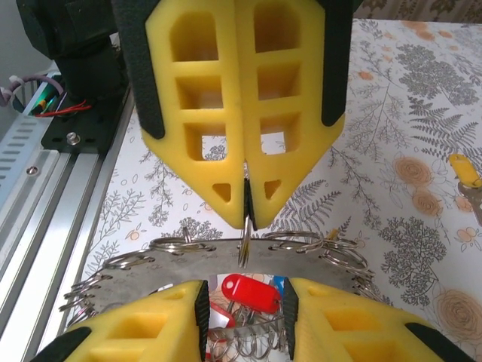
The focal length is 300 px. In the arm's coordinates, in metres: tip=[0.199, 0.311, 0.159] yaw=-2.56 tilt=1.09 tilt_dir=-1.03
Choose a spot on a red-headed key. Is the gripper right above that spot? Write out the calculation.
Red-headed key: pixel (252, 290)
Where the gripper would land: (231, 354)
Gap right in the image ≈ 0.016 m
Gap up in the image ≈ 0.041 m
Image right, in the arm's axes = (cos(yaw), sin(yaw)) = (cos(-2.56), sin(-2.56)) = (-0.836, -0.549)
Image up, in the arm's axes = (-sin(yaw), cos(yaw)) = (0.549, -0.836)
Move = gap right · image right + gap up · image up = 0.016 · (-0.836, -0.549) + 0.041 · (0.549, -0.836) = (0.009, -0.043) m
Goal = tip + move = (0.199, 0.311) + (0.009, -0.043) = (0.208, 0.268) m
Length of the move = √(0.009² + (-0.043)²) = 0.044 m
Lined up (within 0.02 m)? 0.044 ≥ 0.02, so no
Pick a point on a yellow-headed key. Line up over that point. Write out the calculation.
Yellow-headed key: pixel (465, 170)
Where the gripper would land: (231, 354)
Gap right in the image ≈ 0.254 m
Gap up in the image ≈ 0.169 m
Image right, in the arm's axes = (cos(yaw), sin(yaw)) = (cos(-2.56), sin(-2.56)) = (-0.836, -0.549)
Image up, in the arm's axes = (-sin(yaw), cos(yaw)) = (0.549, -0.836)
Move = gap right · image right + gap up · image up = 0.254 · (-0.836, -0.549) + 0.169 · (0.549, -0.836) = (-0.120, -0.281) m
Goal = tip + move = (0.199, 0.311) + (-0.120, -0.281) = (0.079, 0.030) m
Length of the move = √((-0.120)² + (-0.281)²) = 0.306 m
Lined up to begin with (within 0.02 m)? 0.306 ≥ 0.02, so no
